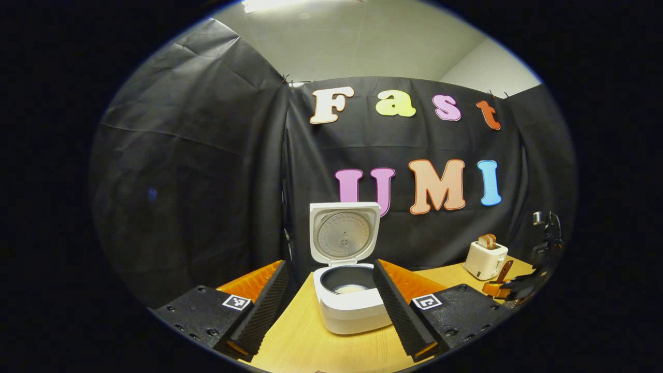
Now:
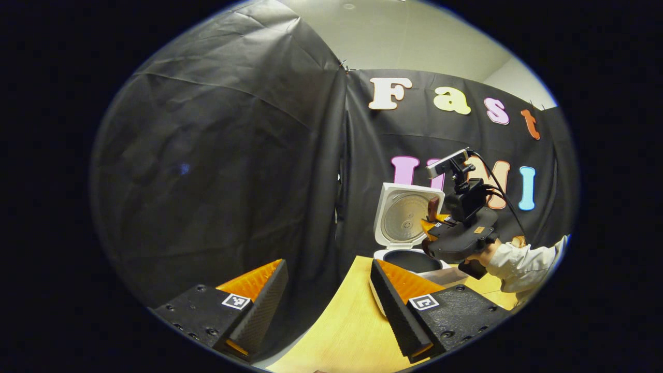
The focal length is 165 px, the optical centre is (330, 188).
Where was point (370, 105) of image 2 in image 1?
[311, 120]
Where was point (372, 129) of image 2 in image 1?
[314, 145]
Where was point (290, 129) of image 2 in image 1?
[216, 159]
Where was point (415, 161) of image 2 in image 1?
[359, 173]
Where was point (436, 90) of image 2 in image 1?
[379, 95]
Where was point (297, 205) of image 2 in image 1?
[236, 230]
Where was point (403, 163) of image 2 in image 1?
[346, 177]
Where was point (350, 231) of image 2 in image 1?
[302, 248]
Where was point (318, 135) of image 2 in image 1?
[253, 158]
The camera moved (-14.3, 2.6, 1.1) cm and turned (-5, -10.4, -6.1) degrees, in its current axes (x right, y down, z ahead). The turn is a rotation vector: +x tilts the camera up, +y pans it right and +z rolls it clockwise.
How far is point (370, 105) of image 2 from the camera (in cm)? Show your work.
In image 1: (311, 120)
Lens distortion: too large to triangulate
Estimated depth ≈ 89.7 cm
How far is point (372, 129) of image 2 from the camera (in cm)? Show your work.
In image 1: (314, 145)
Lens distortion: too large to triangulate
Estimated depth ≈ 89.8 cm
